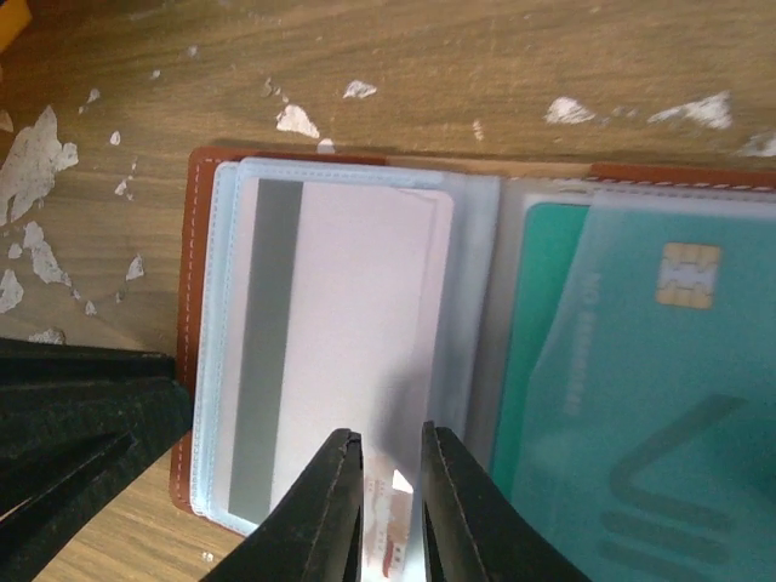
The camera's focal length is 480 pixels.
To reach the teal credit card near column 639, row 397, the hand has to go right.
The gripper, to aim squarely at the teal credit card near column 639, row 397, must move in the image up.
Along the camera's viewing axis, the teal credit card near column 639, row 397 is 0.084 m out.
